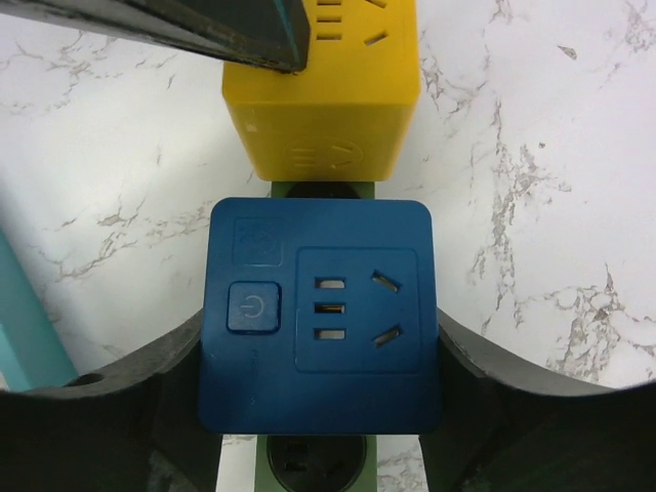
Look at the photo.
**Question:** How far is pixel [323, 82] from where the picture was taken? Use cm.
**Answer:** Roughly 11.6 centimeters from the viewpoint.

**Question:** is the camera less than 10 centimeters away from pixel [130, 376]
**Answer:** yes

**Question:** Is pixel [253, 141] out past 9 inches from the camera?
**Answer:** no

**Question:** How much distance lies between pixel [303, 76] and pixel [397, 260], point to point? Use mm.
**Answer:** That's roughly 60 millimeters.

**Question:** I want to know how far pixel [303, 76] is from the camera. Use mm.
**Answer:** It's about 116 millimeters away.

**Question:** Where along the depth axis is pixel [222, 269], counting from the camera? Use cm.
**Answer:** The depth is 10.1 centimeters.

